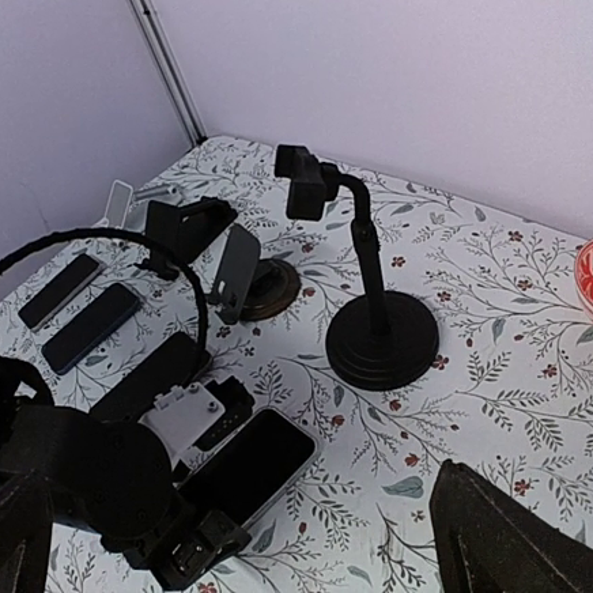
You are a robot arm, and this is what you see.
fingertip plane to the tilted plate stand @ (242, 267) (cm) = 39
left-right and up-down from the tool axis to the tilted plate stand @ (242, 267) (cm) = right: 1, down: 13
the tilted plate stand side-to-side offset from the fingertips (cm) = right: 1
